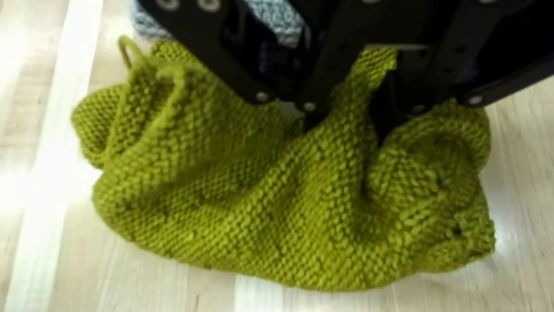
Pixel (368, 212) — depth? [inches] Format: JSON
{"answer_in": 5.2}
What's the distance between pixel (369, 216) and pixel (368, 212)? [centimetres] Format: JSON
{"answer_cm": 0.2}
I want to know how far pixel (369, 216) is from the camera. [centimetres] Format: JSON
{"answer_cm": 13.3}
